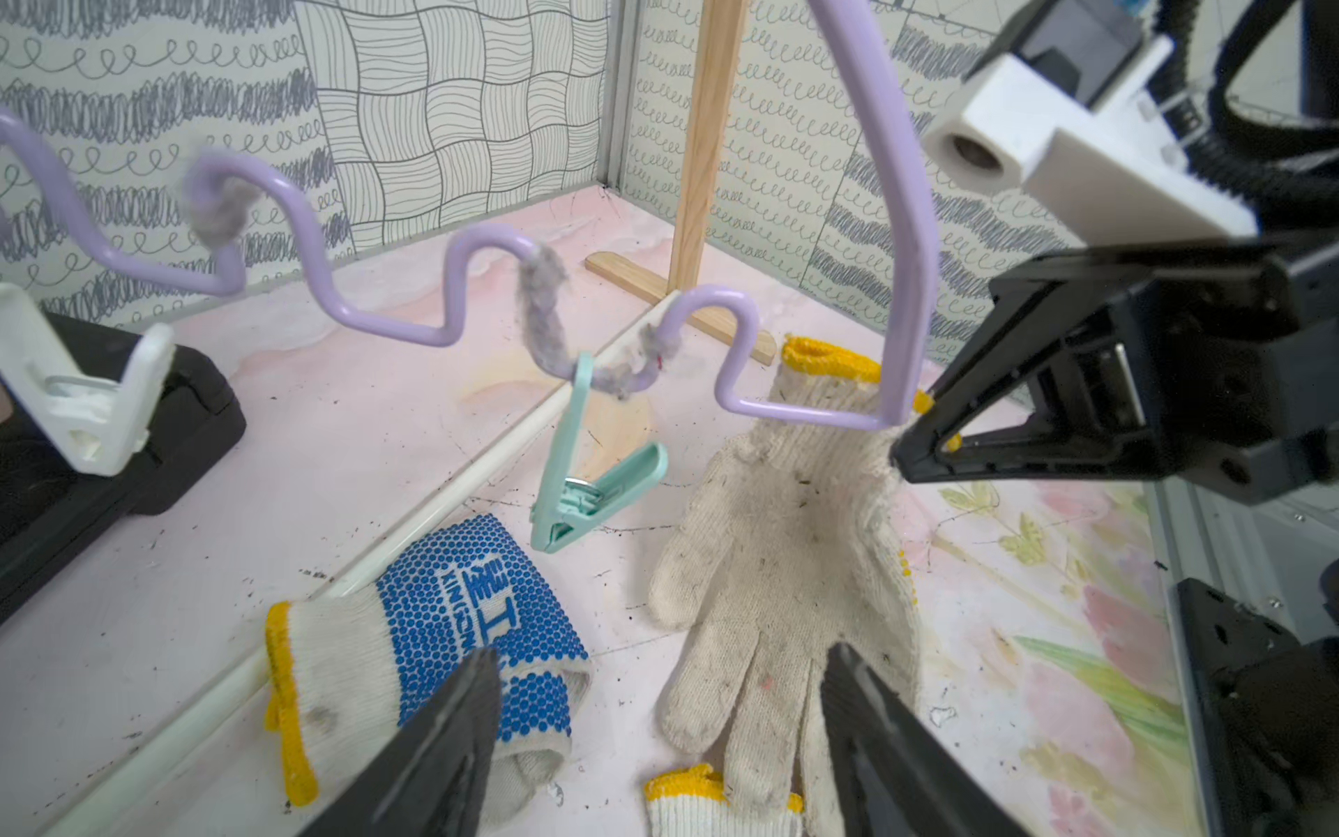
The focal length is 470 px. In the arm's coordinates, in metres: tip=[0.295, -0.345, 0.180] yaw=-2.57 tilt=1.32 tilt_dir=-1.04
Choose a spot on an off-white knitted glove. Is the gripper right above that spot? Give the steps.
Off-white knitted glove: pixel (778, 568)
Going straight down, the gripper lands at: (601, 834)
Error right in the image: about 0.081 m
Error up in the image: about 0.095 m
Image right, in the arm's axes = (cos(yaw), sin(yaw)) = (cos(-2.57), sin(-2.57)) = (-0.841, -0.541)
Image up, in the arm's axes = (-sin(yaw), cos(yaw)) = (0.541, -0.841)
Move = error right * image right + error up * image up = 0.081 * (-0.841, -0.541) + 0.095 * (0.541, -0.841) = (-0.017, -0.124) m
Target = tip + move = (0.295, -0.345) + (-0.017, -0.124) = (0.278, -0.469) m
Length of the move = sqrt((-0.017)^2 + (-0.124)^2) = 0.125 m
Lined up (within 0.02 m)? 0.125 >= 0.02, so no
